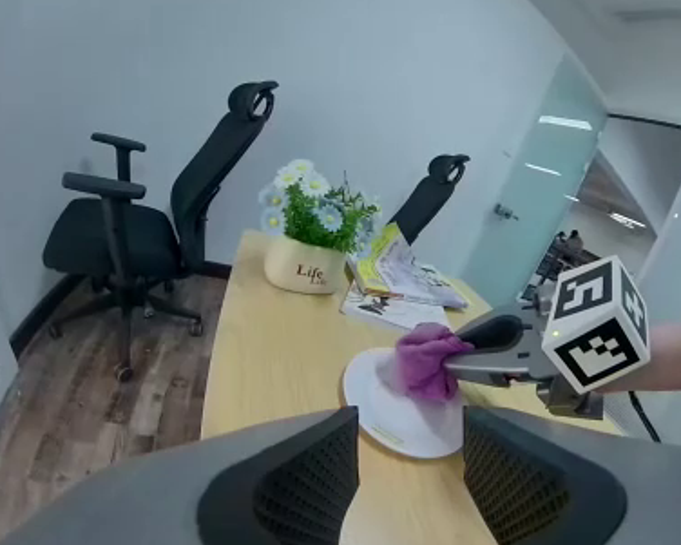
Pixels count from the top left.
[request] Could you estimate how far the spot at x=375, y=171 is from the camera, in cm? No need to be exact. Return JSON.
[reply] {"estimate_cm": 159}
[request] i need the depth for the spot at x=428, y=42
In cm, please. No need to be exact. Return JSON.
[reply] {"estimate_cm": 127}
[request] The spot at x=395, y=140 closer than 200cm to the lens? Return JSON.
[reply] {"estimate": true}
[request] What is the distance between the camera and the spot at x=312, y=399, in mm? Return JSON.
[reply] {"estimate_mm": 264}
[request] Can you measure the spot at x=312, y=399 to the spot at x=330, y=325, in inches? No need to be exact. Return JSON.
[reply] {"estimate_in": 5}
